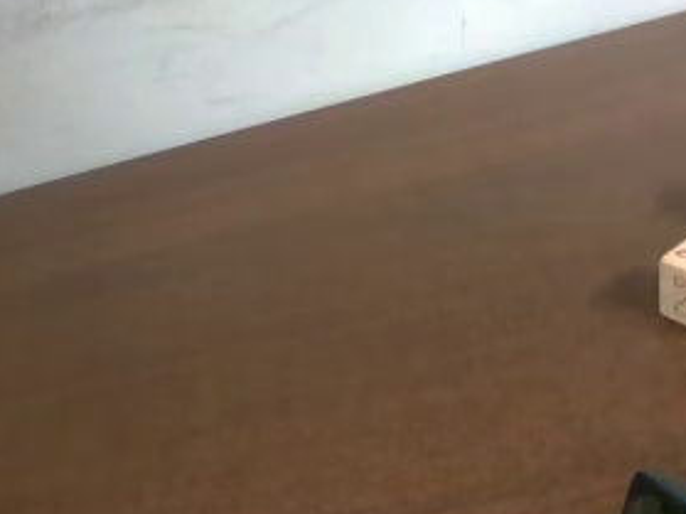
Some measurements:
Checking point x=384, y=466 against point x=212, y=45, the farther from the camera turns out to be point x=212, y=45.
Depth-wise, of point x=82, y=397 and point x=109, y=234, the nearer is point x=82, y=397.
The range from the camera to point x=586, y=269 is 40.0 centimetres.
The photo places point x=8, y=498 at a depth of 34.5 centimetres.
